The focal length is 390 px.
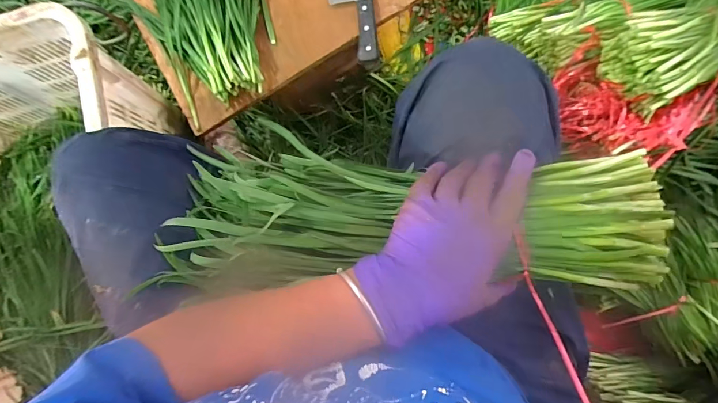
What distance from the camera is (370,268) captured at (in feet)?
0.962

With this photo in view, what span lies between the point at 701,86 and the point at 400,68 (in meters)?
0.535

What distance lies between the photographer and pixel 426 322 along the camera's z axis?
0.283 metres

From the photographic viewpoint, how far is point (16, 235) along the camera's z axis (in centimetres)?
72.0

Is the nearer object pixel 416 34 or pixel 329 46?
pixel 329 46

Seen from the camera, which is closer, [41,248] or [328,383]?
[328,383]

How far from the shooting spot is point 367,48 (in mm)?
584

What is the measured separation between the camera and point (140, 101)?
0.707m

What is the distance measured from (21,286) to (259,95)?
562mm

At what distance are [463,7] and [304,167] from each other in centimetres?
67.6

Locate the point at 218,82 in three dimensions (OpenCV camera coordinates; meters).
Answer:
(-0.214, -0.182, 0.598)

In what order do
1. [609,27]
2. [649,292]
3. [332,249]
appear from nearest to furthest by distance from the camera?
[332,249] < [609,27] < [649,292]

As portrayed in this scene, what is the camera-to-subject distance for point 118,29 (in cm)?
101.5

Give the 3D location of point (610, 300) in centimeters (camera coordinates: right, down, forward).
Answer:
(44.3, 17.5, 69.3)

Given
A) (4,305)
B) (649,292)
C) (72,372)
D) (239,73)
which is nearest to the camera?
(72,372)

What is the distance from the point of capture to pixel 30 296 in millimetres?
720

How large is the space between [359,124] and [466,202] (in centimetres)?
55.0

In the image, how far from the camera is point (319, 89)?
0.881 metres

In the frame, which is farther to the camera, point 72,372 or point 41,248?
point 41,248

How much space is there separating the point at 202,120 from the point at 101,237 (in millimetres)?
277

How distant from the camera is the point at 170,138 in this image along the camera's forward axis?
0.512 metres

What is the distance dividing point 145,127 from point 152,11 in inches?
7.56

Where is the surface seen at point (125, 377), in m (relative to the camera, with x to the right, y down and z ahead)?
(-0.145, 0.109, 0.244)
